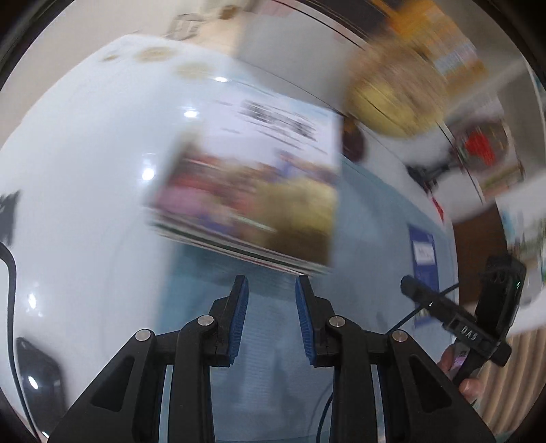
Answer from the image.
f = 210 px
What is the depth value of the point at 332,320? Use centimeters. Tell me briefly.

From the lens, the point at 332,320 is about 7.7 cm away.

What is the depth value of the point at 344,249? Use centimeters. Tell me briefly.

From the lens, the point at 344,249 is about 27.9 cm away.

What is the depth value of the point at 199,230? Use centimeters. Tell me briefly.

From the lens, the point at 199,230 is about 14.9 cm away.

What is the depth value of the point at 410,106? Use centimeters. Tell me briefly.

From the lens, the point at 410,106 is about 20.9 cm away.

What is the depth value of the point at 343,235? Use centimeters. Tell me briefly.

From the lens, the point at 343,235 is about 28.7 cm away.

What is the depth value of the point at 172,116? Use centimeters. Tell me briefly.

From the lens, the point at 172,116 is about 23.6 cm away.

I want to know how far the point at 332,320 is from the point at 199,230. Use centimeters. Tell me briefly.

The distance of the point at 332,320 from the point at 199,230 is about 11.2 cm.

